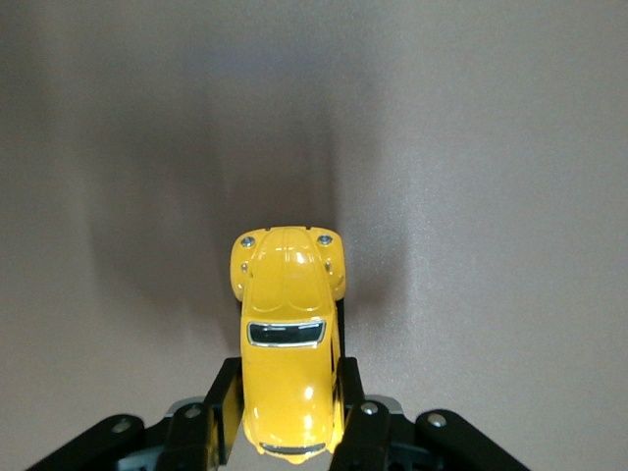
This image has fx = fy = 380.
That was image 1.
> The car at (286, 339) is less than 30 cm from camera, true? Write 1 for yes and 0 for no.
1
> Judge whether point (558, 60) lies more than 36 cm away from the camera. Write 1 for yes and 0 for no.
0
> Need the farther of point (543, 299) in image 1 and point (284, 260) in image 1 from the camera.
Point (543, 299) in image 1 is further.
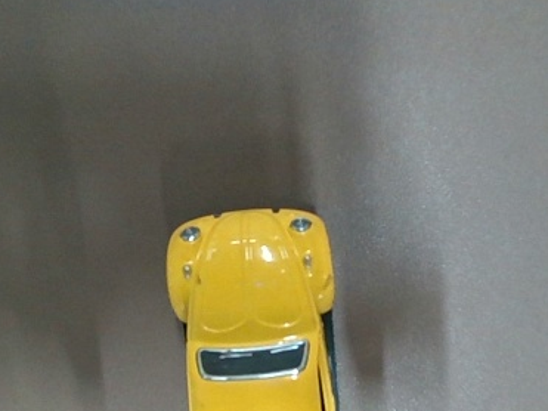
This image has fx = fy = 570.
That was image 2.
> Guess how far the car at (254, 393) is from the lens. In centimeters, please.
It's about 14.5 cm away.
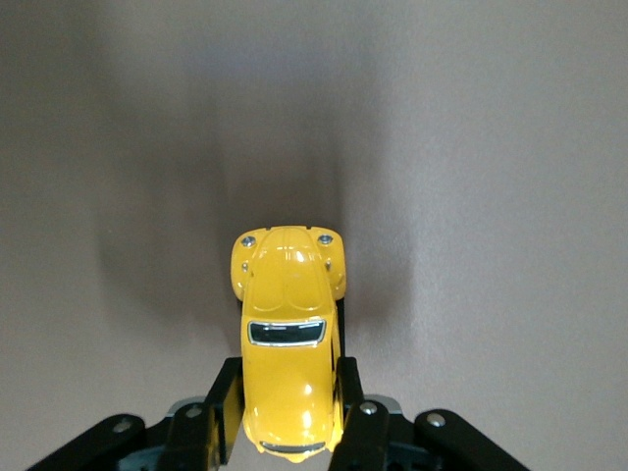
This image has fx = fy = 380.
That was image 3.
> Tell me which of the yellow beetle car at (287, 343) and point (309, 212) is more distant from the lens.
That's point (309, 212).
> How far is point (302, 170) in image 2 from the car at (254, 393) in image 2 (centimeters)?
Straight line: 6.6 cm.
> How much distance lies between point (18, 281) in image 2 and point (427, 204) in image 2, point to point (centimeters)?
Estimated: 12.8 cm.
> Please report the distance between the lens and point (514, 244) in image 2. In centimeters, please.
Point (514, 244) in image 2 sits about 17.1 cm away.
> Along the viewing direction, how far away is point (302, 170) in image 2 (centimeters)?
It's roughly 17.2 cm from the lens.
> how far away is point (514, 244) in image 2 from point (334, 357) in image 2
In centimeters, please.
My estimate is 6.5 cm.
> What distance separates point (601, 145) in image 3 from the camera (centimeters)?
About 15.5 cm from the camera.
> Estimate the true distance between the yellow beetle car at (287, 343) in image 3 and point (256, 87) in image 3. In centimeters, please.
Best guess: 10.3 cm.
